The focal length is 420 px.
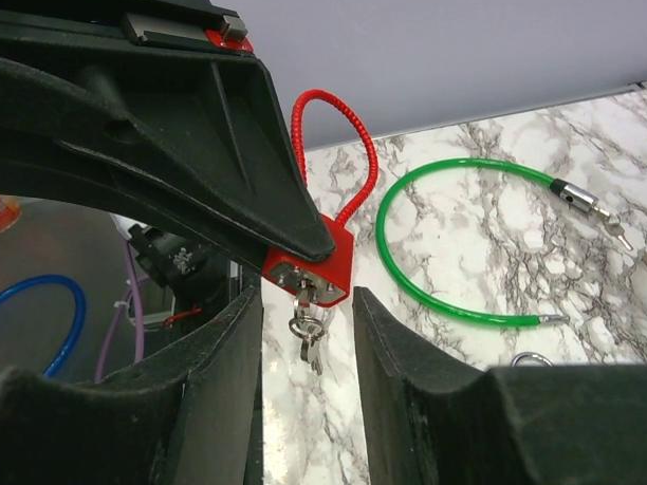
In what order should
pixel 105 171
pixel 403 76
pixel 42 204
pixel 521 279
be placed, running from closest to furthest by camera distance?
pixel 105 171 < pixel 521 279 < pixel 403 76 < pixel 42 204

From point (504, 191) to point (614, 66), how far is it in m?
0.35

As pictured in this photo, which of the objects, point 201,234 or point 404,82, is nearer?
point 201,234

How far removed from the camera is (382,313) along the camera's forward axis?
0.373 feet

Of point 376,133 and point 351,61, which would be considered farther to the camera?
point 376,133

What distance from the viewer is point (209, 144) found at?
0.15 m

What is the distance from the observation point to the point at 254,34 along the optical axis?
1.912 feet

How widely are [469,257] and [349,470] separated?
0.928 feet

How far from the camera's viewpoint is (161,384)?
0.07 metres

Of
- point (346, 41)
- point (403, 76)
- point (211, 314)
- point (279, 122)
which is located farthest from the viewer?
point (403, 76)

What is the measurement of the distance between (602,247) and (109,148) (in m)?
0.55

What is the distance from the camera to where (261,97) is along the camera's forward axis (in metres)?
0.16

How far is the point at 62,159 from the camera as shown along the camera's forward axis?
132mm

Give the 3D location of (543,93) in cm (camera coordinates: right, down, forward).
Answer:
(38.3, -25.9, 71.4)

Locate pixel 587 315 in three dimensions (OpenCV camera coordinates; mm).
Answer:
(288, 80, 448)

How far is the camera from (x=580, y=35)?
0.64 metres

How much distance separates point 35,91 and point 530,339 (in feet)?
1.54

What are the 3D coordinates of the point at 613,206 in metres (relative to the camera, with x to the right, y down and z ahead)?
(0.376, -0.047, 0.531)

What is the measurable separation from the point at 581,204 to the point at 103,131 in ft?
1.85

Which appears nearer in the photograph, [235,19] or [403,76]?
[235,19]

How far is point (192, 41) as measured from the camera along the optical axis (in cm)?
14.2

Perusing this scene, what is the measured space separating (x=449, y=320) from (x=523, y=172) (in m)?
0.26

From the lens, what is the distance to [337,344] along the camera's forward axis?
0.47 meters
